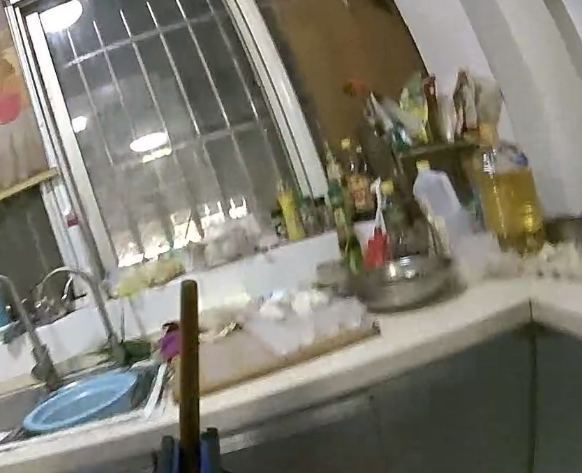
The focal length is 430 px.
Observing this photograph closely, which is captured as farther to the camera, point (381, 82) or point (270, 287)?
point (381, 82)

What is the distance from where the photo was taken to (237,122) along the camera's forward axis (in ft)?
4.65

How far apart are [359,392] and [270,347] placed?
199 mm

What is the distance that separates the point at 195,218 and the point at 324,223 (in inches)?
16.80

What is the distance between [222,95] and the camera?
1408 mm

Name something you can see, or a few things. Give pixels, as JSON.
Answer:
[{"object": "lighter wooden chopstick", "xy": [188, 354]}]

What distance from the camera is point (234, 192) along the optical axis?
1402 mm

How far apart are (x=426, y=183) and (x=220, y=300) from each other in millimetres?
607

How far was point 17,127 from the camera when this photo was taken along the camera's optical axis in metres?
1.10

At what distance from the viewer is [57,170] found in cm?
113.9

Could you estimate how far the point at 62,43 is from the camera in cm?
127.8

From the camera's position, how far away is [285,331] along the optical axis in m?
0.79

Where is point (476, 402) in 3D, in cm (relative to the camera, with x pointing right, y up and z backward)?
(36.6, -28.3, -71.6)

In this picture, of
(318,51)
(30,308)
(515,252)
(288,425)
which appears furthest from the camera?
(318,51)

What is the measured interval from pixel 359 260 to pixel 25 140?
1.03 meters

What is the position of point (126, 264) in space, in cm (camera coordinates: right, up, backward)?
(-50.2, -7.8, -125.3)

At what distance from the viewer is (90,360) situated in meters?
1.02

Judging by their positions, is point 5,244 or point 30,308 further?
point 5,244
